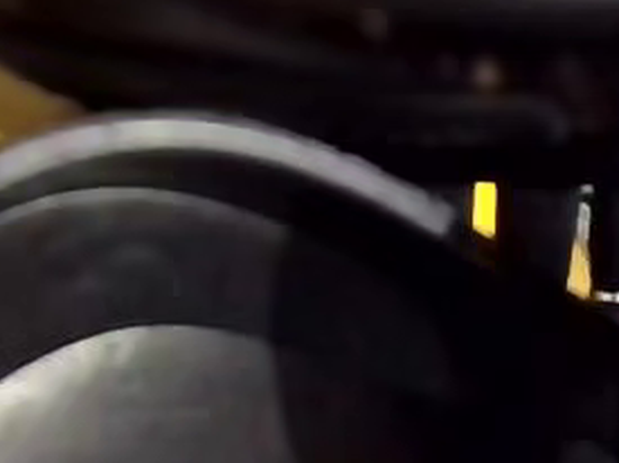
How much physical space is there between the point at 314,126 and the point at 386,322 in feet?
0.10

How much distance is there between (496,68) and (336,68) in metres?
0.01

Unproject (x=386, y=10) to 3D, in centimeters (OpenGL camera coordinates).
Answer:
(0.5, 1.5, -4.6)

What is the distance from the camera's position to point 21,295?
7.7cm

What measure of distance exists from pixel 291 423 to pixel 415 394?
0.02 metres

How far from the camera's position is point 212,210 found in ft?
0.28

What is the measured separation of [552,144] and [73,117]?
0.164 ft

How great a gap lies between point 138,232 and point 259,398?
24mm

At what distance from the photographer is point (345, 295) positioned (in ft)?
0.29

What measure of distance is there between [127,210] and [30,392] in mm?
22

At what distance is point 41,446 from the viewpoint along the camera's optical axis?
81 millimetres

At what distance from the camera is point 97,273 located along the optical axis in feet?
0.27

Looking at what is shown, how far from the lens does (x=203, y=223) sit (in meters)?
0.09

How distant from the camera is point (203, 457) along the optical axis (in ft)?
0.28

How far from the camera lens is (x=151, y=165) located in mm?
80

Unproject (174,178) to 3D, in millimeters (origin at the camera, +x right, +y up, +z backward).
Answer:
(-14, 6, -82)

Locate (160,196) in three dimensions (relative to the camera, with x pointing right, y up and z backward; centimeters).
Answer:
(-1.6, 0.4, -8.3)

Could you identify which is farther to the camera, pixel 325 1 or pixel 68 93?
pixel 68 93

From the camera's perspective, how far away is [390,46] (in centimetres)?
5.0
